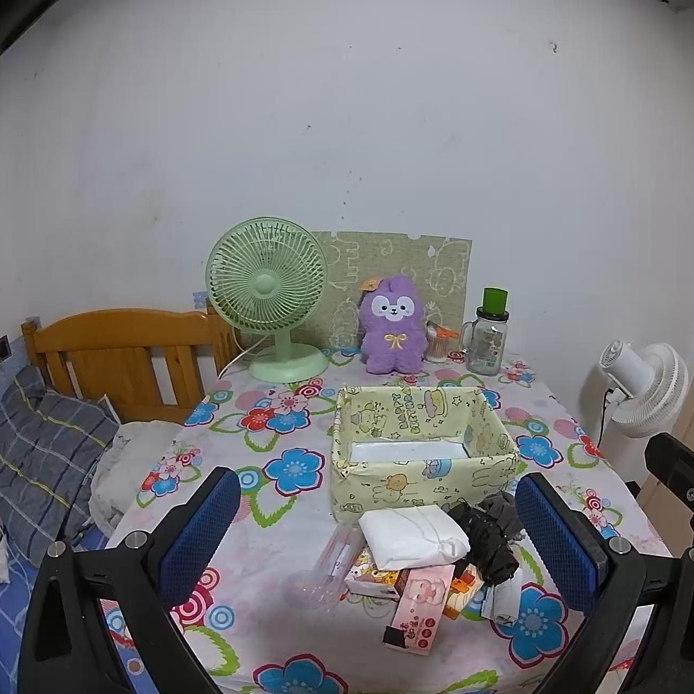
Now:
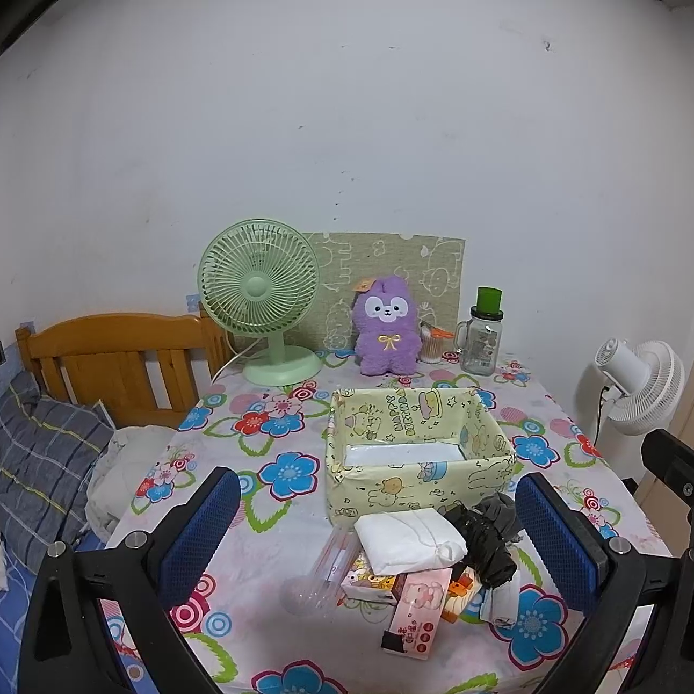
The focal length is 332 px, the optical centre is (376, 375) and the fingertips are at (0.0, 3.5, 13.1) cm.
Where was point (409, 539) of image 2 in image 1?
[413, 535]
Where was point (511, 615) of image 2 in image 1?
[512, 612]
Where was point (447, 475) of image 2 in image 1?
[451, 472]
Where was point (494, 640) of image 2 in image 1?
[495, 637]
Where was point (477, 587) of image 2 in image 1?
[479, 584]
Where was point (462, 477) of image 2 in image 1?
[466, 475]
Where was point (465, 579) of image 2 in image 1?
[467, 576]
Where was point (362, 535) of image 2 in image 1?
[367, 531]
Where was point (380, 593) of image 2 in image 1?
[382, 589]
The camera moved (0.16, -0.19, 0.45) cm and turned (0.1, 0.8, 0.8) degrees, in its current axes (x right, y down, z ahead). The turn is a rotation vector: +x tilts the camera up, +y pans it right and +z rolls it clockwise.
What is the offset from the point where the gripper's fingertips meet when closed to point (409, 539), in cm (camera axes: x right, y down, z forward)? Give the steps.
In image 1: (413, 535)
Lens distortion: too large to triangulate
Estimated depth ~ 26.5 cm
Right of the camera ~ 2.9 cm
Down from the camera ~ 14.4 cm
From the fingertips = (right, down, depth) - fingertips = (2.9, 14.4, 26.5) - (0.0, 3.5, 13.1) = (2.9, 10.9, 13.4) cm
Would closing now pinch that exact spot? no
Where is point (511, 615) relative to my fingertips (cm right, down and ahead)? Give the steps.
In image 1: (512, 612)
Lens distortion: too large to triangulate
Estimated depth ~ 22.5 cm
Right of the camera ~ 12.4 cm
Down from the camera ~ 21.9 cm
From the fingertips = (right, down, depth) - fingertips = (12.4, 21.9, 22.5) - (0.0, 3.5, 13.1) = (12.4, 18.4, 9.4) cm
Would closing now pinch that exact spot? no
